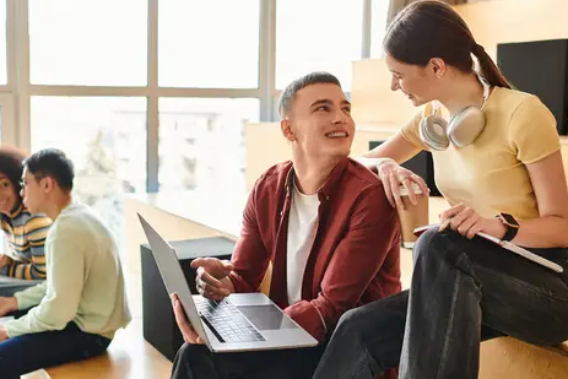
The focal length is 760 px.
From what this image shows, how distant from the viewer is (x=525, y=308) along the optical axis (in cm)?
147

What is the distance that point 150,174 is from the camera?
13.9ft

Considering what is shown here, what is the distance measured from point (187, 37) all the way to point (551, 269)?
3091 mm

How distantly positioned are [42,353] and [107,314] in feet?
0.80

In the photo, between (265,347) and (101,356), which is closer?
(265,347)

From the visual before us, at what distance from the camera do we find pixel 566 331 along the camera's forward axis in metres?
1.52

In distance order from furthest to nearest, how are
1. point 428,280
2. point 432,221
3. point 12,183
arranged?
1. point 12,183
2. point 432,221
3. point 428,280

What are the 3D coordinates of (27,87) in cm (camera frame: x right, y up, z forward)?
(-126, 50, 377)

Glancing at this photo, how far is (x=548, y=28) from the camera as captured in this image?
3.43m

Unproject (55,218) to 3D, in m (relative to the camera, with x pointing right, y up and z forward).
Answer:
(-0.80, -0.10, 2.69)

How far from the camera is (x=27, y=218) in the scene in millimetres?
2881

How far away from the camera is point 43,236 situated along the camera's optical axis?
2832 mm

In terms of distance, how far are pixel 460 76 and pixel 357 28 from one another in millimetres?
3214

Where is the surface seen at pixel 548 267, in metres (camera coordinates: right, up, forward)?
(0.52, -0.16, 1.51)

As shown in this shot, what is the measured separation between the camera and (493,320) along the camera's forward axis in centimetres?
150

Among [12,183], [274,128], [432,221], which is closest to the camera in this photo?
[432,221]

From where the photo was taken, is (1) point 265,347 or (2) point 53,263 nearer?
(1) point 265,347

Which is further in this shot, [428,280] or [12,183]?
[12,183]

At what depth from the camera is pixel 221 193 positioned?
14.1 ft

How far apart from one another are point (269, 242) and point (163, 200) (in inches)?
77.3

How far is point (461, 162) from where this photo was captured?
66.5 inches

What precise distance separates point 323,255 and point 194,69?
8.65ft

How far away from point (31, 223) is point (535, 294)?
197 cm
